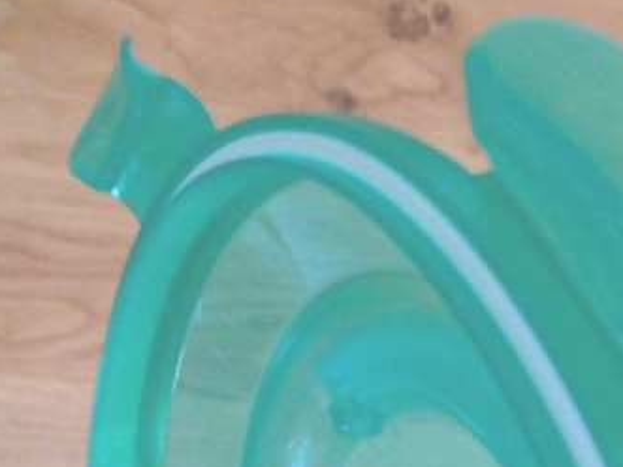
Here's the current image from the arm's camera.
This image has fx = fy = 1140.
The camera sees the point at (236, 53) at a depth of 40.3 centimeters.
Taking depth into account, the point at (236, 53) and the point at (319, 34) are 3.1 centimeters apart.
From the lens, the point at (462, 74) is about 43.1 centimeters away.
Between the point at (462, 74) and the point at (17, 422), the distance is 20.2 centimeters.
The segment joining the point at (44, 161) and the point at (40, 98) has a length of 2.1 centimeters.
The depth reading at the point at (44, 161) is 39.0 centimeters.
